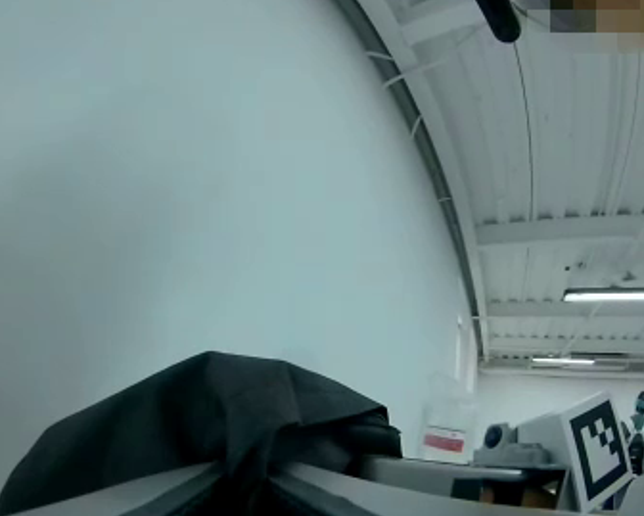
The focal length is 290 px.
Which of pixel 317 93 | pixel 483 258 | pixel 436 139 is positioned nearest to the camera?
pixel 317 93

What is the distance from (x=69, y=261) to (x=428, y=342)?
1.544 metres

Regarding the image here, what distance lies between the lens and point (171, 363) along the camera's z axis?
293 mm

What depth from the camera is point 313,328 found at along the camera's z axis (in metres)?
0.563

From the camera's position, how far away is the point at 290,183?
0.572 metres

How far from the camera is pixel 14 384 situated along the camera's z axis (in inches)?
5.62

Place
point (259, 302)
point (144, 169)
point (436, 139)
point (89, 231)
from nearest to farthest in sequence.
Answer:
point (89, 231) < point (144, 169) < point (259, 302) < point (436, 139)

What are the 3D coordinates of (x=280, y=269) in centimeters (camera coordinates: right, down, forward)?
(-7.0, 1.9, 50.2)

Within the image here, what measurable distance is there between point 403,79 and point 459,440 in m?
1.727

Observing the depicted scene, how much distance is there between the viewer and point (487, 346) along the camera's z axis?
5156mm

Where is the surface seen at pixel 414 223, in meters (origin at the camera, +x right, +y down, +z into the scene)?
(0.434, -0.165, 1.417)

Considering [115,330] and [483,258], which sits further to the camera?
[483,258]

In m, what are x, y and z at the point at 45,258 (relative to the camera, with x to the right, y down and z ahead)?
(-0.252, -0.014, 0.193)

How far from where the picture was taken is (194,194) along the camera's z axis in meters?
0.368

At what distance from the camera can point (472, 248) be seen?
8.529 feet

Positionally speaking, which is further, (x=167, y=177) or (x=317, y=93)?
(x=317, y=93)

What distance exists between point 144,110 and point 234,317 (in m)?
0.308

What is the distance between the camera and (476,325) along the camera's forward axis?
4.388 m

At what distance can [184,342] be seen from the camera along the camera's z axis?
315 mm

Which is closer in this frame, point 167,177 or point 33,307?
point 33,307

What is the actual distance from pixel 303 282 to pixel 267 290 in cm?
10.8

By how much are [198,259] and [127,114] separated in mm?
207

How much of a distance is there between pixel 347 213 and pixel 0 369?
0.746m
